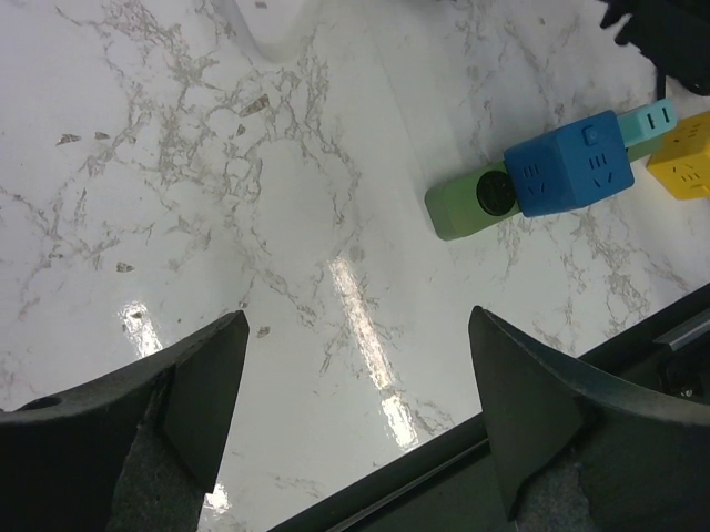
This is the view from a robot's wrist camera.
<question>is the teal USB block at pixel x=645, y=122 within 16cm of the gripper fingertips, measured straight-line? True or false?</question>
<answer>false</answer>
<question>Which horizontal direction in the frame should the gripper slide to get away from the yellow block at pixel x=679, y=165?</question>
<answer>left</answer>
